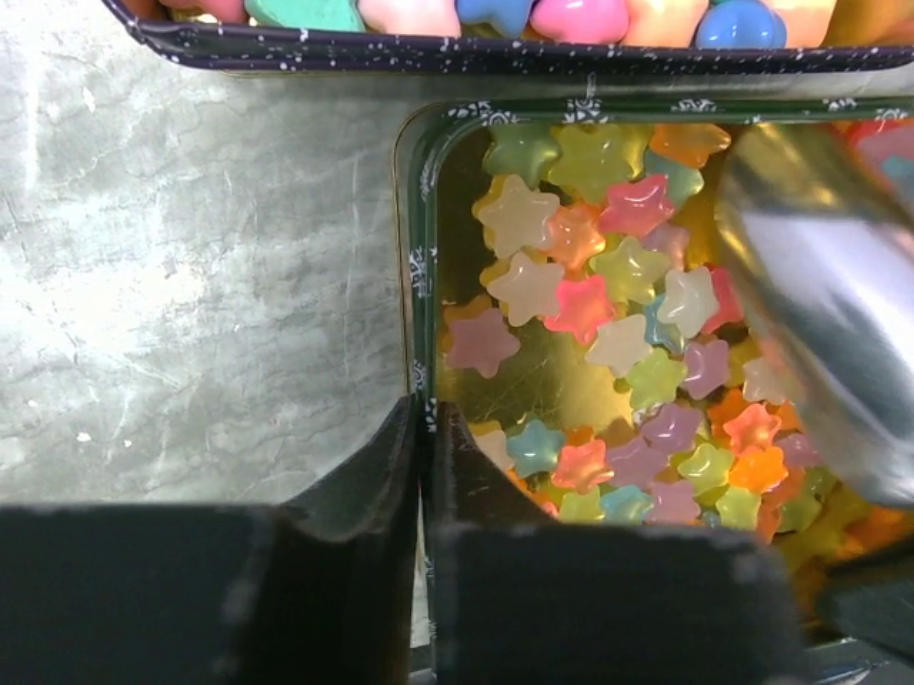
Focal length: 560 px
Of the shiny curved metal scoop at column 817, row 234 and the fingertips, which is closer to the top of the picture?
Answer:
The shiny curved metal scoop at column 817, row 234
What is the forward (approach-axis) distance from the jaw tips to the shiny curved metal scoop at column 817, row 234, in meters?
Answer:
0.026 meters
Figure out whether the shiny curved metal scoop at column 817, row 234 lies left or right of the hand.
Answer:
Right
